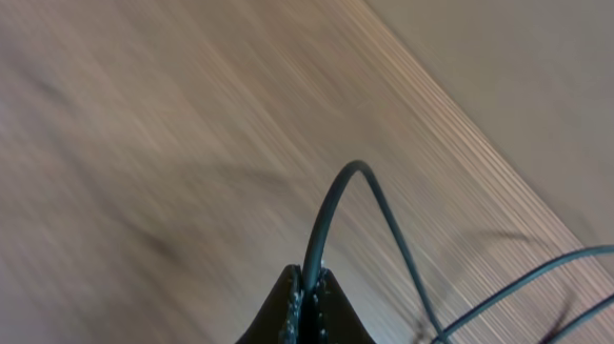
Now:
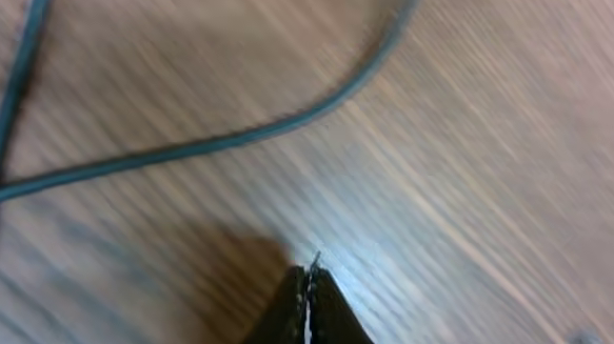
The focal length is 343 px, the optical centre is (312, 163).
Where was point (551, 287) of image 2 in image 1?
out of view
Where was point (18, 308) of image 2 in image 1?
out of view
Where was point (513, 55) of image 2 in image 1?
[494, 274]
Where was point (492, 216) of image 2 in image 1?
out of view
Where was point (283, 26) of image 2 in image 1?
[366, 269]
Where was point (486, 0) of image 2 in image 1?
[474, 240]
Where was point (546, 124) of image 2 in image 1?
[520, 320]
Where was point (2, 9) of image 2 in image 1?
[233, 271]
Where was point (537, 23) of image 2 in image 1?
[506, 251]
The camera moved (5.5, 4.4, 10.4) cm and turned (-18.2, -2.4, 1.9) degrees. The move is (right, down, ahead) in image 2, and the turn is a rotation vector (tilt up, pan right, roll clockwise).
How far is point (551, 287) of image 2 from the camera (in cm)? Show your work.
Same point in image 1: out of view, so can't triangulate
Depth ≈ 13.9 cm
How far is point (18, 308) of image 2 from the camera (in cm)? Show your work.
Same point in image 1: out of view, so can't triangulate
Depth ≈ 9.1 cm
